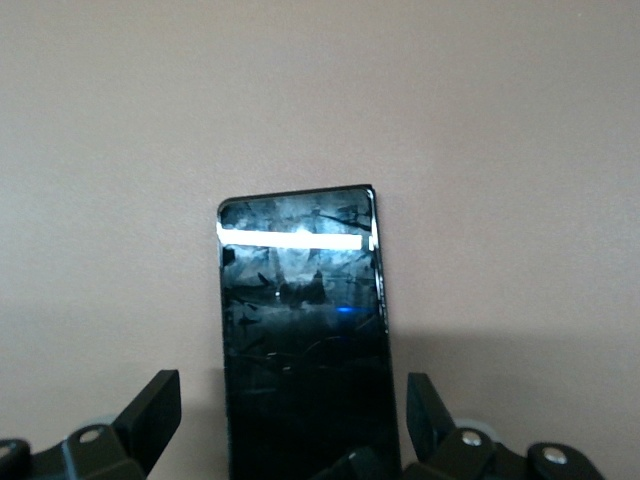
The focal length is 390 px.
**Which direction along each gripper axis, and how far, to get the fingertips on the black phone located at <310, 379>?**
0.006 m right, 0.001 m up, 0.001 m forward

